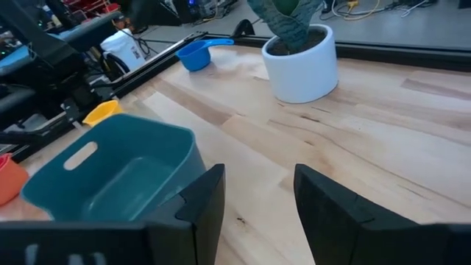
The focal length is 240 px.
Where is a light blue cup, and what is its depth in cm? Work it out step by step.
Location: (193, 54)
Edge pixels: (183, 64), (222, 38)
Size in pixels = √((222 - 183)² + (64 - 38)²) = 47 px
Real size ≈ 11.4 cm
Distance from the camera = focal length · real size / size in pixels = 240 · 11.4 / 47 = 58.2 cm
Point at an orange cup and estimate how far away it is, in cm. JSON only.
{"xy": [13, 174], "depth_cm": 44.6}
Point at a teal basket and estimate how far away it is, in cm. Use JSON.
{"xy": [143, 165], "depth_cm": 35.6}
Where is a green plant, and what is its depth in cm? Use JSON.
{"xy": [285, 14], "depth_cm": 28.9}
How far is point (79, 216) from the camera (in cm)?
31.3
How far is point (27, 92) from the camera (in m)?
0.801
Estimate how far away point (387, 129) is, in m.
0.262
